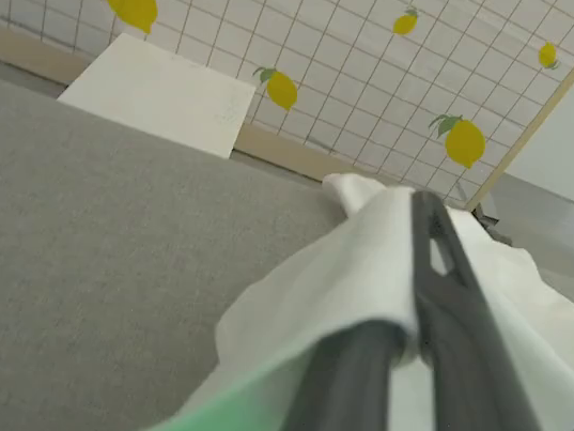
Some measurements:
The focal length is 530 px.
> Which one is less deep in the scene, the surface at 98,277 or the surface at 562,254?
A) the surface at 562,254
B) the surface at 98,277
B)
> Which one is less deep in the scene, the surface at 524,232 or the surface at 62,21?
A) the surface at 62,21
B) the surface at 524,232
A)
